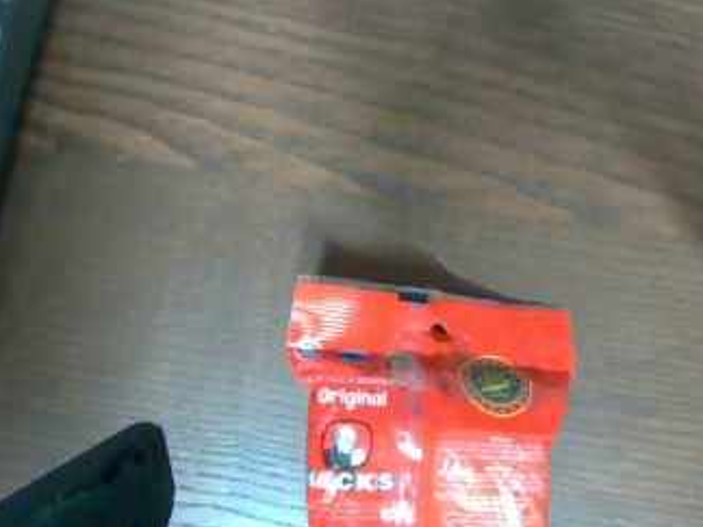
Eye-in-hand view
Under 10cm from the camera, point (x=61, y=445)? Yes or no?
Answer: no
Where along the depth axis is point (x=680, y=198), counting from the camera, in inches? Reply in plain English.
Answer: Point (x=680, y=198) sits 11.4in from the camera.
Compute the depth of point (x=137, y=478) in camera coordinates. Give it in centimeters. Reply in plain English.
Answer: From the viewpoint of this photo, point (x=137, y=478) is 9.9cm away.
